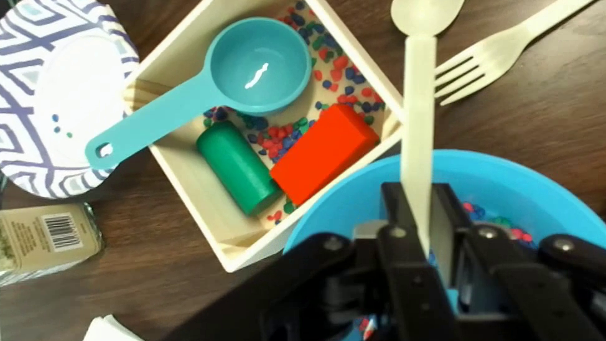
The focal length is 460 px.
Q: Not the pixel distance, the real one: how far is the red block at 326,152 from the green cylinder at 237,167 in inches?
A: 2.5 in
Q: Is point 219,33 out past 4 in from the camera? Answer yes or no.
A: Yes
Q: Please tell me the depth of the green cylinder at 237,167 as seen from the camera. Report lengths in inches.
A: 11.5 in
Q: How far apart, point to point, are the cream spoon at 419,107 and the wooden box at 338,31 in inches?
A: 3.5 in
